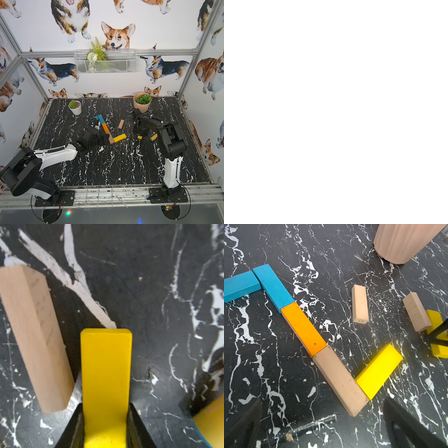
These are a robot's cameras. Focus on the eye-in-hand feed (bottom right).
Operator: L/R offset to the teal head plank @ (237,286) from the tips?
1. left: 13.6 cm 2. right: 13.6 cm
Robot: 1
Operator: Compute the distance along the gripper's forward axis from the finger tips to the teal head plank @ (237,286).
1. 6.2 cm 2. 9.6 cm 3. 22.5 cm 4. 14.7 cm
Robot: 4
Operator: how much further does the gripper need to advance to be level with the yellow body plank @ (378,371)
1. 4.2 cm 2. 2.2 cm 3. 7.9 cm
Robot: 3
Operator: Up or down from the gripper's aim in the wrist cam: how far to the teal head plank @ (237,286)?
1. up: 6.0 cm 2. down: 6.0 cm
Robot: 1
